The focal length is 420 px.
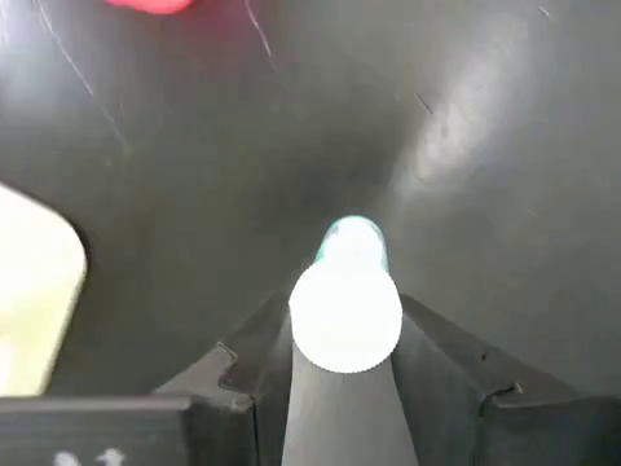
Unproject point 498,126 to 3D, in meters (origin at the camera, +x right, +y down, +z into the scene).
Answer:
(0.091, -0.051, 0.203)

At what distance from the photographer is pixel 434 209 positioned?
0.708 feet

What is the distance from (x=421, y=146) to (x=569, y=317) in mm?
122

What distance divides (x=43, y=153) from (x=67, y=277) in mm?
71

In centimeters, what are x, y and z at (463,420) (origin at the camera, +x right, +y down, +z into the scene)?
(2.4, 2.9, 6.5)

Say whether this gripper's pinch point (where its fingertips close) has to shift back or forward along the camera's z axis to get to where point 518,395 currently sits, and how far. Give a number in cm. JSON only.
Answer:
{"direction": "back", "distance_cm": 5.2}

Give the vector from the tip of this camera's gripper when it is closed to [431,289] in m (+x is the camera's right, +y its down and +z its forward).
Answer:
(0.057, 0.010, 0.117)

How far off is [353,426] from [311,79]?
0.200m

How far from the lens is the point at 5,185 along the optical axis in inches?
9.27

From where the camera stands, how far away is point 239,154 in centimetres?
21.9

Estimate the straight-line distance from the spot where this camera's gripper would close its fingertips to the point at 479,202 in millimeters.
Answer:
134

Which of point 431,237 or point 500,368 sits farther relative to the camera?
point 431,237

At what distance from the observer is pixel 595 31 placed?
189 millimetres

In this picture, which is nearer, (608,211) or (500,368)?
(500,368)

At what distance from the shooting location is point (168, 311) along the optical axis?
9.67 inches

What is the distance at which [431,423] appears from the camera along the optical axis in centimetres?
7.7

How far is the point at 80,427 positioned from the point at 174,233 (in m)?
0.207

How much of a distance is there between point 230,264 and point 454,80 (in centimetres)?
14.9

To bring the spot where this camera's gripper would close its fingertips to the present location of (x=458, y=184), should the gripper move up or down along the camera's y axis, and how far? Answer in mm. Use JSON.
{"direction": "up", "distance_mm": 44}

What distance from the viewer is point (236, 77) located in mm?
209

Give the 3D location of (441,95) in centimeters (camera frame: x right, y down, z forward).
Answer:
(6.3, -6.6, 20.2)

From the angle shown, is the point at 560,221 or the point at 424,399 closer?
the point at 424,399

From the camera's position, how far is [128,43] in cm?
21.0

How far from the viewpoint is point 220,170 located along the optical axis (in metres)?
0.222

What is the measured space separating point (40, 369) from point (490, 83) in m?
0.276
